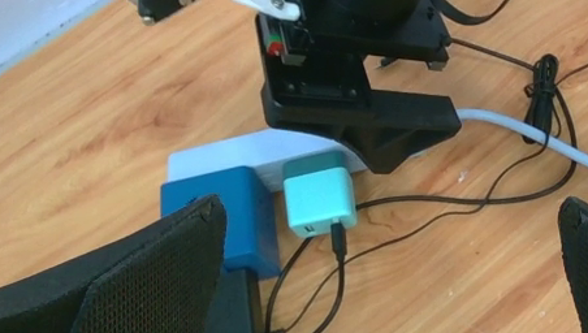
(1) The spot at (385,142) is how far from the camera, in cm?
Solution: 30.8 cm.
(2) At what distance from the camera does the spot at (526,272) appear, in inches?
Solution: 13.3 in.
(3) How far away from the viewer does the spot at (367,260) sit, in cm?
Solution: 37.7 cm.
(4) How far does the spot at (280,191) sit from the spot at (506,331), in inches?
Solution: 7.2 in.
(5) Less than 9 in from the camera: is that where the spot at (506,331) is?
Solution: No.
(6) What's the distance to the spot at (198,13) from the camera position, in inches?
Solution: 20.4 in.
